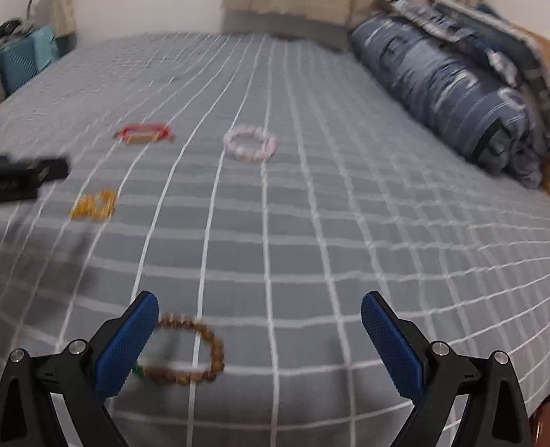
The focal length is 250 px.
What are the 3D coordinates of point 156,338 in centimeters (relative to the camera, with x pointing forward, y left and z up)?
(13.9, 7.6, -7.5)

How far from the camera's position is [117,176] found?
237 millimetres

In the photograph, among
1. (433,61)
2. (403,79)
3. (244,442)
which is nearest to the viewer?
(244,442)

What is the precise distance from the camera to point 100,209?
20.1 cm

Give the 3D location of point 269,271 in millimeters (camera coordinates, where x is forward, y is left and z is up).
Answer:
(195, 4, -37)

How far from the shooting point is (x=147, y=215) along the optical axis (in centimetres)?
20.9

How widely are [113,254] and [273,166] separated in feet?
0.647

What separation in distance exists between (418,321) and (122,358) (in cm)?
21.3

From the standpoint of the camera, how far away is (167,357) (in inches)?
5.18

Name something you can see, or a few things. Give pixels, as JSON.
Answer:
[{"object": "brown wooden bead bracelet", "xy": [190, 351]}]

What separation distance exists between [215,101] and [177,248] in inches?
14.07

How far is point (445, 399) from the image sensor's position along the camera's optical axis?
42 millimetres

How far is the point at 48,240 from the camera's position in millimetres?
168

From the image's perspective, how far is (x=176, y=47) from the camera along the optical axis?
0.766 metres

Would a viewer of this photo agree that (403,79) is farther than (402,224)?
Yes

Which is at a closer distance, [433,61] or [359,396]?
[359,396]

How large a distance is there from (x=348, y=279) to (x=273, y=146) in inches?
7.66

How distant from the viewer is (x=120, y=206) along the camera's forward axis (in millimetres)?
211
